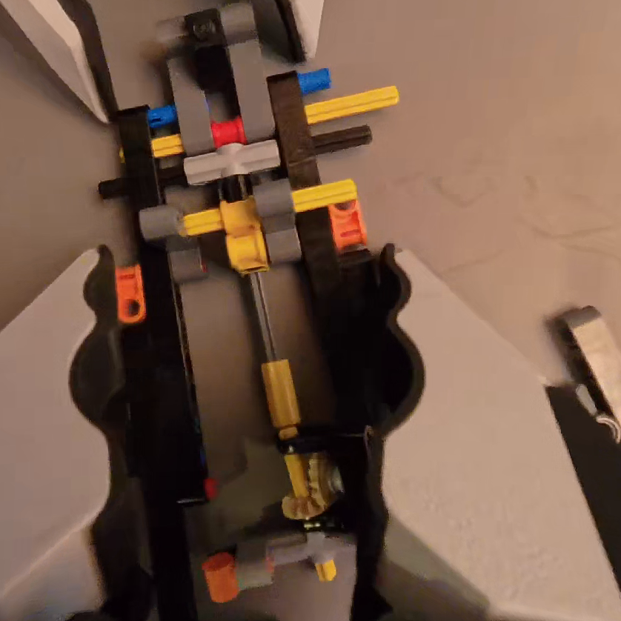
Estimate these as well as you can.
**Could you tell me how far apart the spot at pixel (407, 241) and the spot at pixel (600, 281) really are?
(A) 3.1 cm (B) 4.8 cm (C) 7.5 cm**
B

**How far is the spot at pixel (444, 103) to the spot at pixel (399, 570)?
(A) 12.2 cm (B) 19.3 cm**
A

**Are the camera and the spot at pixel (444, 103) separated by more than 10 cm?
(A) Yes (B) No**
A

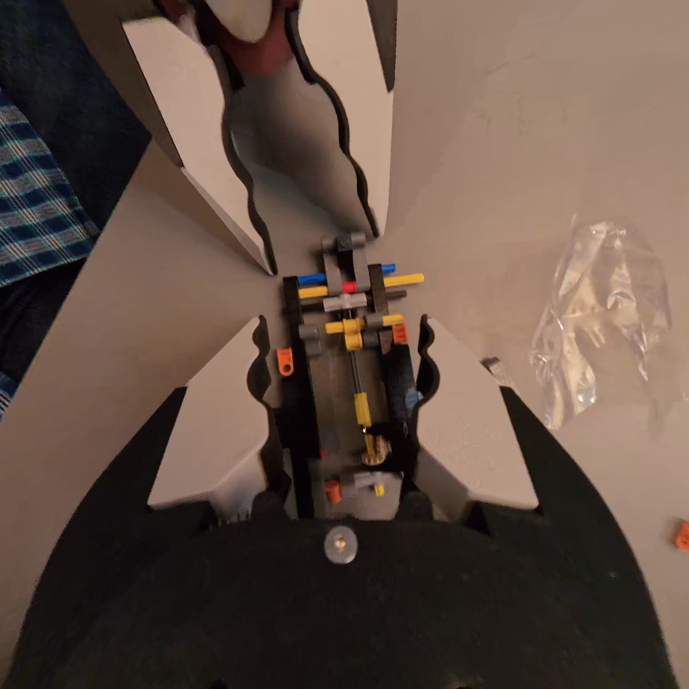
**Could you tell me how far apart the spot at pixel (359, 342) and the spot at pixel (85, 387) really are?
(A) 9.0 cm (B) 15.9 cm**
B

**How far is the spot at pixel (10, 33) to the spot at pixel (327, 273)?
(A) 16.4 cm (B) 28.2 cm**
B

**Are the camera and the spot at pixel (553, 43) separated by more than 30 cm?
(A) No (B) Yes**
A

